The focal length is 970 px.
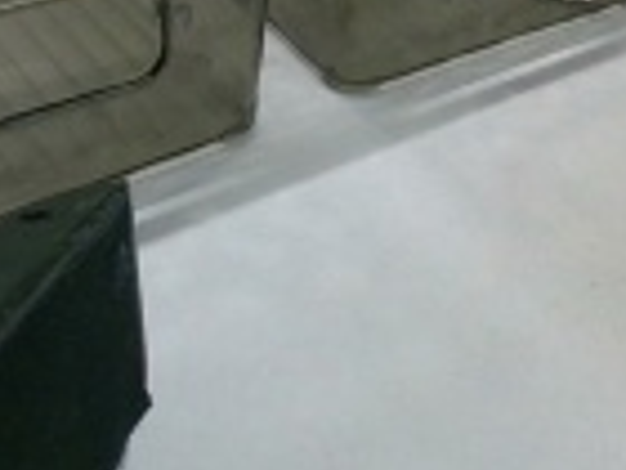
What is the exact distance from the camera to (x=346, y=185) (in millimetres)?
274

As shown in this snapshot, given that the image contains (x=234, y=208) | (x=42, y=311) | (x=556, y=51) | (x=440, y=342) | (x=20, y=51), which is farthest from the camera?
(x=556, y=51)

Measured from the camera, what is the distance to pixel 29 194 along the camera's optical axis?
0.249 meters

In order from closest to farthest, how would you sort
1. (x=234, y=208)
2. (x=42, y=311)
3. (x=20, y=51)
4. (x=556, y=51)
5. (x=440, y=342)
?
(x=42, y=311), (x=440, y=342), (x=234, y=208), (x=20, y=51), (x=556, y=51)

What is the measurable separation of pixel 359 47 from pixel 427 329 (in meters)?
0.097

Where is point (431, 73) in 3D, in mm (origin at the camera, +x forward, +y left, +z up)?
(318, -40, 54)

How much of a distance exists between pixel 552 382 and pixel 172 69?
0.403 feet

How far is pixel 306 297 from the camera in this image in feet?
0.798

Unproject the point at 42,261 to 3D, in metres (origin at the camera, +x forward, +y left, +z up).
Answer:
(0.085, 0.022, -0.002)

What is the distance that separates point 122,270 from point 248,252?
0.507 feet

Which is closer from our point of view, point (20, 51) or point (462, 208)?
point (462, 208)

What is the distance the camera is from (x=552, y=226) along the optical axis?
0.889ft

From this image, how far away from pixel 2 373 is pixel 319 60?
0.795ft

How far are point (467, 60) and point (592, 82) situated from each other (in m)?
0.044

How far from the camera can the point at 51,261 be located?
0.280 ft

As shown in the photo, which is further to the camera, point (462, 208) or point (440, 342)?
point (462, 208)

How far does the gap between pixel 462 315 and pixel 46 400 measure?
0.172 m

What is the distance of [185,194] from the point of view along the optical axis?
266mm

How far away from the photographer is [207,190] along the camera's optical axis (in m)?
0.267

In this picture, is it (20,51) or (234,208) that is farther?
(20,51)

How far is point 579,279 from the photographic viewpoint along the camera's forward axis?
25.6 centimetres

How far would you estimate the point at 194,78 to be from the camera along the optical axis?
25.6cm

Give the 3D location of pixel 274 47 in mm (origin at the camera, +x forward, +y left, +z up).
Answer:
(319, 12, 62)
